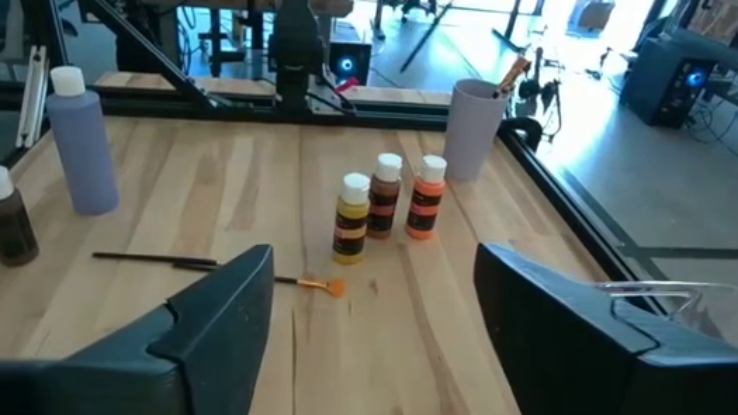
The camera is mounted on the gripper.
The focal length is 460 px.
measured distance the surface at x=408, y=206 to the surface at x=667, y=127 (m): 3.37
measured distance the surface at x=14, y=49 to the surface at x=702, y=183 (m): 3.60
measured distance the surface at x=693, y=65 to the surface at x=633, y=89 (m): 0.40
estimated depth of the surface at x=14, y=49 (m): 1.97
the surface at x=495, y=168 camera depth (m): 0.72
